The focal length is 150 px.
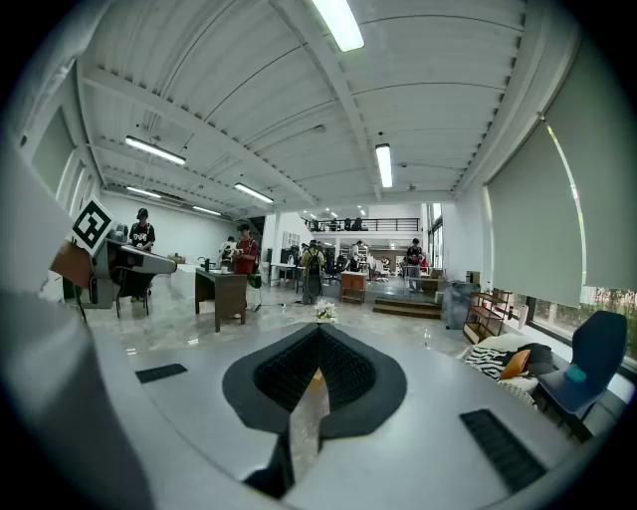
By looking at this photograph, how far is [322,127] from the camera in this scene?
1.800 metres

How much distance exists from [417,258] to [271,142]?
4454 millimetres

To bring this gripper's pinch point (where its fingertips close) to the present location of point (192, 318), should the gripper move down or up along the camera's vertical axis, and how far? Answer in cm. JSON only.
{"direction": "down", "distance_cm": 100.0}

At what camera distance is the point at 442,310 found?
2343 millimetres

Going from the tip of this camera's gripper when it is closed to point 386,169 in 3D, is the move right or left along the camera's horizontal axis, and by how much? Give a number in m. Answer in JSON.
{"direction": "right", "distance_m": 1.045}

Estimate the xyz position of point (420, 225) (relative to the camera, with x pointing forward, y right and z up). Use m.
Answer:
(5.353, 3.945, 0.899)

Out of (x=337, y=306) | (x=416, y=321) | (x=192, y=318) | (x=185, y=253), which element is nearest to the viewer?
(x=192, y=318)

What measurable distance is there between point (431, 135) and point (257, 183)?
3904 millimetres

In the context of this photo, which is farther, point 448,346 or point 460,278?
point 460,278

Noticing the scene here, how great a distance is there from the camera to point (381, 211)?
5933 mm

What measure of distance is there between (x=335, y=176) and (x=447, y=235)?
3496 millimetres

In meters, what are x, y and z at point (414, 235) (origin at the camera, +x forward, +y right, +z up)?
(5.387, 3.666, 0.497)

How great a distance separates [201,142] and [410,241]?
6842 millimetres

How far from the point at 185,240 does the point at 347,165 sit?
6002mm

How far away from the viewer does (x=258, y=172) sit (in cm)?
313.9

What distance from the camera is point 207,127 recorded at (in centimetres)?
154.8

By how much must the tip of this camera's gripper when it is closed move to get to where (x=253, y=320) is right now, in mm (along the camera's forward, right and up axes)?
(2041, -1074, -1093)

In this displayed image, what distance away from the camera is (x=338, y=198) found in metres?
4.284

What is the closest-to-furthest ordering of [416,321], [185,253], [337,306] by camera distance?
1. [416,321]
2. [337,306]
3. [185,253]

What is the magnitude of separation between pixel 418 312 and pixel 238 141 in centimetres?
467.2

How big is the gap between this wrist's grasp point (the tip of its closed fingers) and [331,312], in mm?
1056

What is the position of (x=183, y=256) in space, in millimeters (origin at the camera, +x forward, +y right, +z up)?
(4435, -5090, -307)

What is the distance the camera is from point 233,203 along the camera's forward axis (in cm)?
512.4

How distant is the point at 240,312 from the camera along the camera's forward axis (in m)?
1.891

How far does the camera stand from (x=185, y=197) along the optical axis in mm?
4119

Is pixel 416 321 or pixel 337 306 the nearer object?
pixel 416 321

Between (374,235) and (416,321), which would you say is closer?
(416,321)
